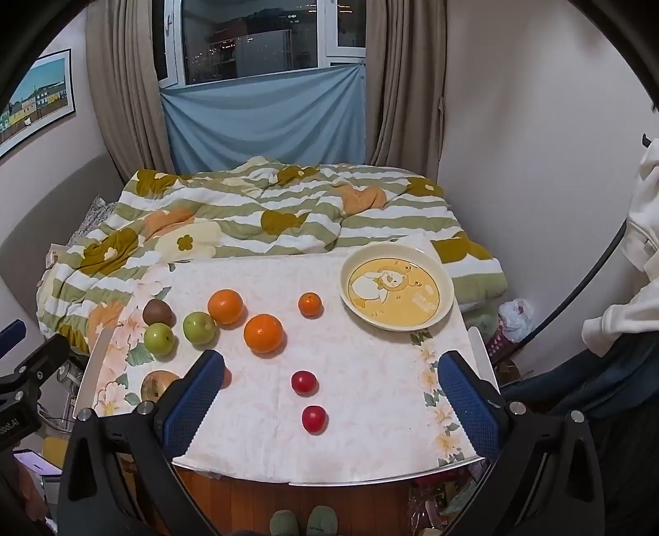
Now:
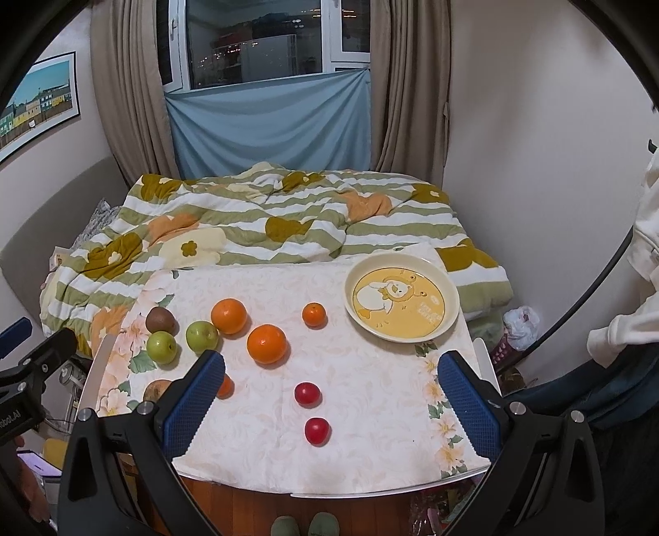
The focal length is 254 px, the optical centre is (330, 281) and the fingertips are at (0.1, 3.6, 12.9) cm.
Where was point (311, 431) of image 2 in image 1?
[309, 419]
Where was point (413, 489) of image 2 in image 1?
[411, 476]
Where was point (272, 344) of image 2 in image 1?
[269, 334]
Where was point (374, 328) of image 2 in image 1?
[369, 317]
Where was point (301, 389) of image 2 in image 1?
[297, 377]
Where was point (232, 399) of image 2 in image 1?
[229, 389]
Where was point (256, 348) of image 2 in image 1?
[253, 337]
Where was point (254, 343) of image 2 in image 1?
[251, 332]
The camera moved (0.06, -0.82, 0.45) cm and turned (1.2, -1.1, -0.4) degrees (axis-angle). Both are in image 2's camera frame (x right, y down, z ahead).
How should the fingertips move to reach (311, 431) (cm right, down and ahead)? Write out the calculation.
Same point in image 1: (309, 419)
Lens distortion: too large to triangulate
Depth: about 26.0 cm
Right of the camera: about -2.2 cm
Down from the camera: about 17.4 cm
From the fingertips = (right, down, depth) - fingertips = (-2.2, 17.4, 26.0) - (0.1, 3.6, 12.9) = (-2.3, 13.8, 13.1) cm
Would the fingertips close on that exact spot? no
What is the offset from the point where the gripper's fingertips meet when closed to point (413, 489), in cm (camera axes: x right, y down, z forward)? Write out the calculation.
Same point in image 1: (411, 476)
Lens distortion: too large to triangulate
Depth: about 21.4 cm
Right of the camera: about 9.9 cm
Down from the camera: about 24.7 cm
From the fingertips = (right, down, depth) - fingertips = (9.9, 24.7, 21.4) - (0.1, 3.6, 12.9) = (9.8, 21.1, 8.5) cm
Would the fingertips close on that exact spot? no
